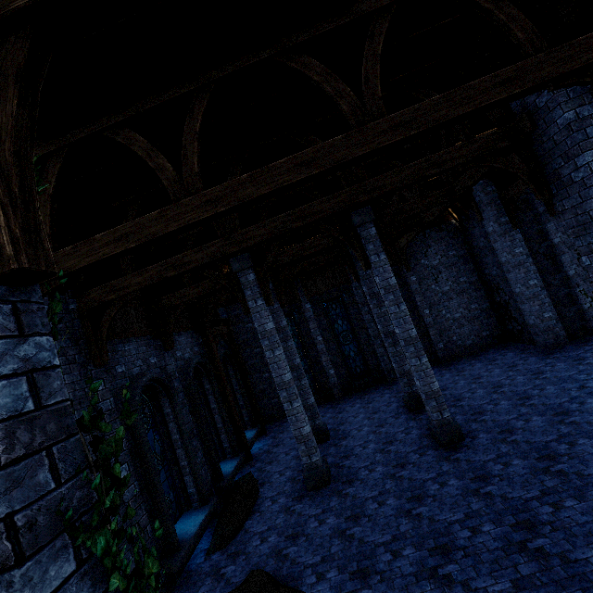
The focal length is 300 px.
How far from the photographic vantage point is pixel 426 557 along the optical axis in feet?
17.2

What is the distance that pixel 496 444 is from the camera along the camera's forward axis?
25.1 feet

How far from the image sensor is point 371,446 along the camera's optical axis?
9.94 metres

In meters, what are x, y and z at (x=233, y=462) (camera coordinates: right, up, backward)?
(-2.38, -6.24, -11.13)

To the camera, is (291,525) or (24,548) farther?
(291,525)

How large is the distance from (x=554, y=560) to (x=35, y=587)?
6519 mm

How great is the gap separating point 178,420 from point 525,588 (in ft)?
27.1

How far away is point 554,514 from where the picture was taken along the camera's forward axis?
17.0 ft

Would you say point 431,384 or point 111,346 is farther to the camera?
point 431,384

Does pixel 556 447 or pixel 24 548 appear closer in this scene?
pixel 24 548

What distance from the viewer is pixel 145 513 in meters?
6.64

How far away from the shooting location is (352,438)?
11000 mm

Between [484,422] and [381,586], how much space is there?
583cm

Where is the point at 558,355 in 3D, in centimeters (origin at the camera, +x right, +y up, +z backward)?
(1037, -233, -1174)

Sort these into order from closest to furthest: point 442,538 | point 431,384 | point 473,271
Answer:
1. point 442,538
2. point 431,384
3. point 473,271

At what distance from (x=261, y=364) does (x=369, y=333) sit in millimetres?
6334

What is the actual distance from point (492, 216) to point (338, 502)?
12.8 meters

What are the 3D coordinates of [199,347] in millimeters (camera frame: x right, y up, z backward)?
(-4026, -2138, -12328)

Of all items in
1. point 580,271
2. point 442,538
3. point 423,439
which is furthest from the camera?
point 580,271

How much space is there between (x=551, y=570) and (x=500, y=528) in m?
0.96

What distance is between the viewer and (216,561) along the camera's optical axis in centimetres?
711

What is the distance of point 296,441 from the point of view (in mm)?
8781

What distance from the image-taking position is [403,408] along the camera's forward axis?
39.7 feet
